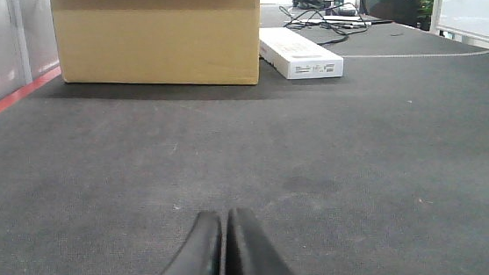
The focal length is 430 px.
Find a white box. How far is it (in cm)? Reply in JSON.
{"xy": [298, 57], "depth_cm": 104.5}
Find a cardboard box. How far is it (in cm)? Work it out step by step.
Position in the image: (132, 26)
Endpoints: (54, 27), (258, 27)
Size in pixels = 258 - 54 = 204 px
True size ~ 43.6 cm
Depth = focal length * true size / size in pixels = 430 * 43.6 / 204 = 91.9 cm
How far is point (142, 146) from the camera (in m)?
0.646
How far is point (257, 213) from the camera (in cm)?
46.5
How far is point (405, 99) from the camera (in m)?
0.861
